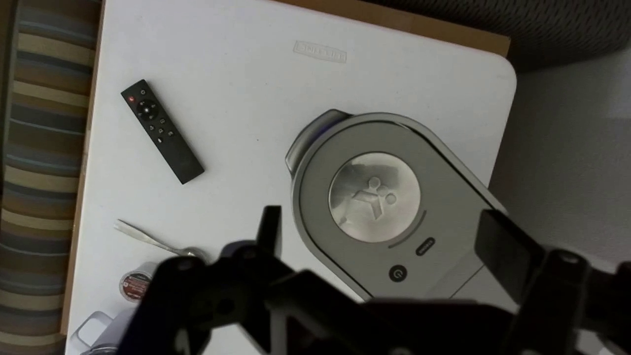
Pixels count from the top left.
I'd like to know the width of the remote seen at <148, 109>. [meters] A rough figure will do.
about 0.04 meters

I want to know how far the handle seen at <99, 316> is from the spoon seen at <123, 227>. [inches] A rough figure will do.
about 6 inches

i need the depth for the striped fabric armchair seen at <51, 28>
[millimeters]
about 534 millimeters

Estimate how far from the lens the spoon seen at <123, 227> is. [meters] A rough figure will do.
about 0.55 meters

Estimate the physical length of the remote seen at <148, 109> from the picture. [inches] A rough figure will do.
about 6 inches

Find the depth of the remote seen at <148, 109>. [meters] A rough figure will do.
about 0.51 meters

